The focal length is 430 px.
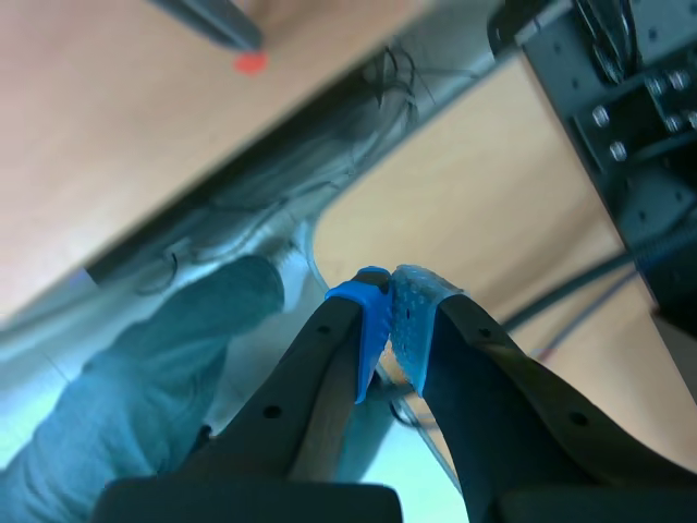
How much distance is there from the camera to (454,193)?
1.192 feet

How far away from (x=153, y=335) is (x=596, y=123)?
2.408 feet

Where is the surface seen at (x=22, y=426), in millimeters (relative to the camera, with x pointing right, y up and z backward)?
(-1115, -531, -1433)

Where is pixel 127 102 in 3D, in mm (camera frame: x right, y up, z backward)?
(-203, 151, -385)

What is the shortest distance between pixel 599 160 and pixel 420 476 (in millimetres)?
1216

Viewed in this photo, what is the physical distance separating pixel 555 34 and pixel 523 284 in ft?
0.655

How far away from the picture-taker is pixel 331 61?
360mm

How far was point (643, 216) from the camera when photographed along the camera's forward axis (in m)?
0.350

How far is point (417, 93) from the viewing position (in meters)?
0.998

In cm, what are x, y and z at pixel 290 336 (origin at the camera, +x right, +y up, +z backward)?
(-17.7, -19.0, -122.9)

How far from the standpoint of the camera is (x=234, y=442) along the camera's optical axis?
63 millimetres

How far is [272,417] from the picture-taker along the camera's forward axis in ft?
0.229

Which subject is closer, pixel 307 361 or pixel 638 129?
pixel 307 361

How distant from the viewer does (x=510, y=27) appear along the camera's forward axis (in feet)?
1.393

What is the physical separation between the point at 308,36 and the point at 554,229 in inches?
10.41

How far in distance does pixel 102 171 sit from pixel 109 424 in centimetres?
47.3

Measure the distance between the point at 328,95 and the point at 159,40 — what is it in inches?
7.68

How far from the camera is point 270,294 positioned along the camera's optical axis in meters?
1.021

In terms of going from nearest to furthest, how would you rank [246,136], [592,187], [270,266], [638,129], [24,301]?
1. [638,129]
2. [592,187]
3. [246,136]
4. [24,301]
5. [270,266]

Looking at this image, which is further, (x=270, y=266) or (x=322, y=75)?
(x=270, y=266)

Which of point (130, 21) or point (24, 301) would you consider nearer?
point (130, 21)

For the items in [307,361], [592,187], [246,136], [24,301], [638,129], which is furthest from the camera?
[24,301]

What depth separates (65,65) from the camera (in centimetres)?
38.0
